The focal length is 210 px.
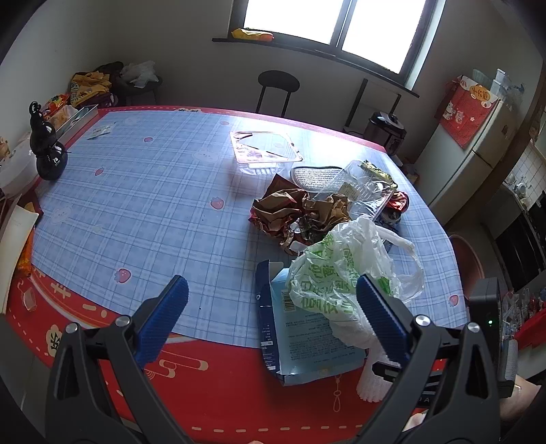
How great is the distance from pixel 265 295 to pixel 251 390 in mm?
136

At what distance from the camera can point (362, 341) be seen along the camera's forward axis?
0.623 feet

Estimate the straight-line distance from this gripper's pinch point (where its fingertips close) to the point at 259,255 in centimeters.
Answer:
20.1

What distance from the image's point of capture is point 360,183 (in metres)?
0.418

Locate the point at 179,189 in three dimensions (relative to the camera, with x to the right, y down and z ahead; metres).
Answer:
(-0.184, -0.059, 0.383)

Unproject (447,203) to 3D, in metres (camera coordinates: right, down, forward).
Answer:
(1.526, -0.136, 1.374)

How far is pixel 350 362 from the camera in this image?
21.3 cm

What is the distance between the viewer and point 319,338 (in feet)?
0.779

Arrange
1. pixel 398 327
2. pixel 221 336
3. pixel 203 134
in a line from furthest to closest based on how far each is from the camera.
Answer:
pixel 203 134 > pixel 221 336 > pixel 398 327

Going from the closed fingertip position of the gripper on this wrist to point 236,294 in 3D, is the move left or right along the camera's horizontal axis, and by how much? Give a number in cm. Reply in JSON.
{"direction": "left", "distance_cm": 5.2}

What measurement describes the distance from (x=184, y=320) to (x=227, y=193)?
0.243 metres

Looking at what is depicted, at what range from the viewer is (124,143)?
445 mm

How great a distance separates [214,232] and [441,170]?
6.027 feet

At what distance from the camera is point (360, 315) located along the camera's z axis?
0.189 metres

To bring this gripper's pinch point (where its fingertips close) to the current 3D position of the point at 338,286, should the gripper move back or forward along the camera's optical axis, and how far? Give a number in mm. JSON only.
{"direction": "forward", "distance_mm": 88}

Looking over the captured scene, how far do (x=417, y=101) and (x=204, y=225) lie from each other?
190.7 cm

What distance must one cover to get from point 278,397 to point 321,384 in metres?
0.062

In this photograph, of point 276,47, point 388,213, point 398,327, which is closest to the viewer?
point 398,327

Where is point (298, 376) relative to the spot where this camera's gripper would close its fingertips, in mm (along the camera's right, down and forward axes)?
(30, 155, 69)

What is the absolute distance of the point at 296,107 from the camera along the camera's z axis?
1.358 metres

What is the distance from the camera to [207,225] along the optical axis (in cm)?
34.5

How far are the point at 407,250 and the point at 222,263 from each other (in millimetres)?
289

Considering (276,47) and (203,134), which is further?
(276,47)

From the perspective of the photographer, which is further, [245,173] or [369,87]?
[369,87]

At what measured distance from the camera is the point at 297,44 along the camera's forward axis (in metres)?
1.051

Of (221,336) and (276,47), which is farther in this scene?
(276,47)

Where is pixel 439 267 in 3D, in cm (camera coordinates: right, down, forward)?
(37.5, 10.9, 35.5)
